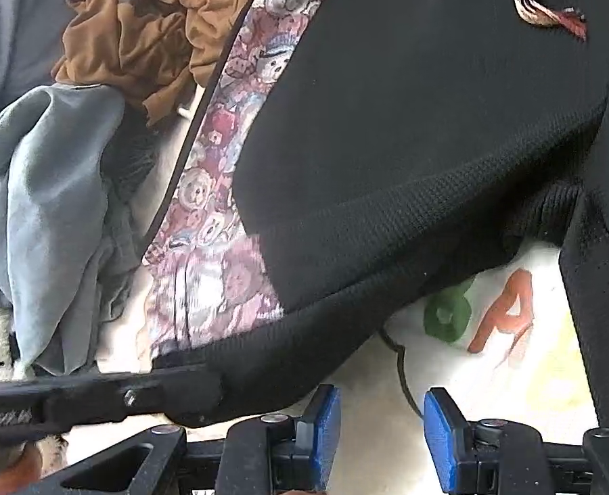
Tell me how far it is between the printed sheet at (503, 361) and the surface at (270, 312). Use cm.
~15.4 cm.
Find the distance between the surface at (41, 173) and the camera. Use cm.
~42.6 cm.
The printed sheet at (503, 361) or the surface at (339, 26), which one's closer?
The printed sheet at (503, 361).
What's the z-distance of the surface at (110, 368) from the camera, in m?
~0.484 m.
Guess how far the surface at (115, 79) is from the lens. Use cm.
~48.6 cm.
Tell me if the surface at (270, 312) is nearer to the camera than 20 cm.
No.
